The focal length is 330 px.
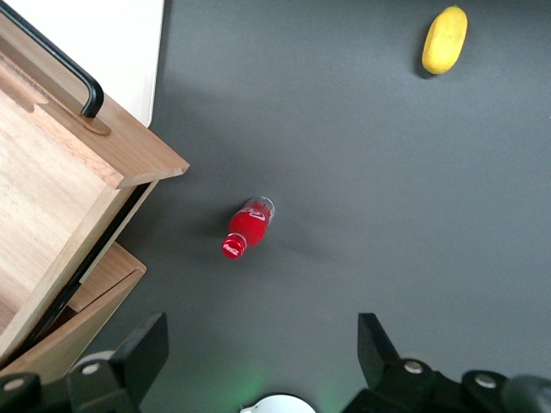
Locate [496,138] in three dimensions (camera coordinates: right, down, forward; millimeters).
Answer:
(345, -108, 523)

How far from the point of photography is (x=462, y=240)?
1.869ft

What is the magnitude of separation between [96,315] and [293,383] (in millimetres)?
404

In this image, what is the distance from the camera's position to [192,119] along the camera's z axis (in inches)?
22.14

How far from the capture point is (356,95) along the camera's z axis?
1.731 ft

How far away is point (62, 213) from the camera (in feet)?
1.29

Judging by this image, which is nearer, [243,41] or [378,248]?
[243,41]

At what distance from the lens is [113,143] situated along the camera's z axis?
0.31 metres

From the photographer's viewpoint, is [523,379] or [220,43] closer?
[523,379]

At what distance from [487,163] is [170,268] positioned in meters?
0.59

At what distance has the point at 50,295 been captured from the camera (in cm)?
35.2

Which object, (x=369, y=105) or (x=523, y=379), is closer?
(x=523, y=379)

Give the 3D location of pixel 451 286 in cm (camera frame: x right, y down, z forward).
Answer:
(31.0, 14.4, 59.3)

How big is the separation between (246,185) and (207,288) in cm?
22.2

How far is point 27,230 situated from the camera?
0.41 metres

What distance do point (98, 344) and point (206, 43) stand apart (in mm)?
644

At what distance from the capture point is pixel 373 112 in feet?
1.75

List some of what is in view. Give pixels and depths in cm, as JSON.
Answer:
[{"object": "drawer", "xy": [52, 185], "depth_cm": 38.7}]
